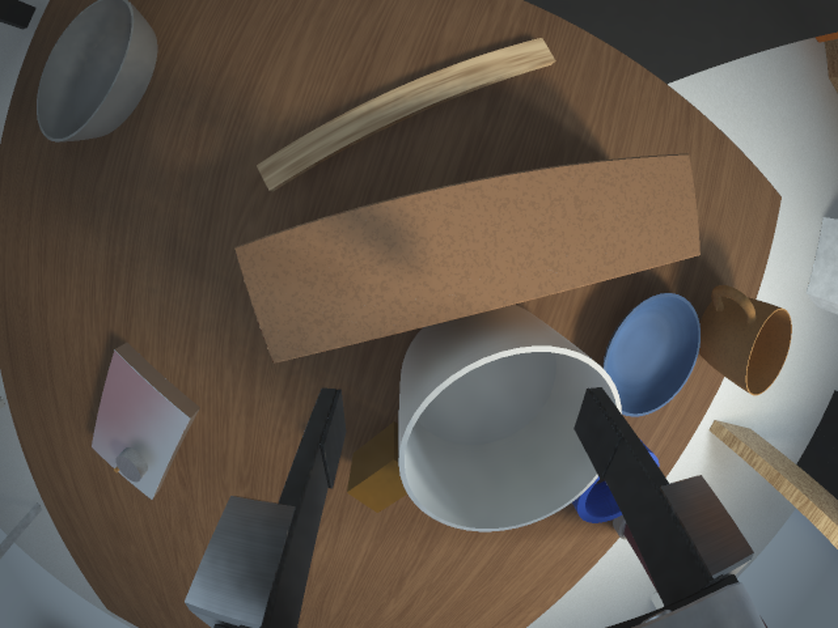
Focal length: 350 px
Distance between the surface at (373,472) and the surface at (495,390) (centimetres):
11.4 centimeters
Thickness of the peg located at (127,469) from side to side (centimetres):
3.4 centimeters
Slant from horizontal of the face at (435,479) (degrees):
89°
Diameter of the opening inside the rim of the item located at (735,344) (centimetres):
8.3 centimeters
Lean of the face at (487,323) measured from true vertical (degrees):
1°
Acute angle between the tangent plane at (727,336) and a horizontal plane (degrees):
87°
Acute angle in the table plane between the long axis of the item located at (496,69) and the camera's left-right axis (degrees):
27°
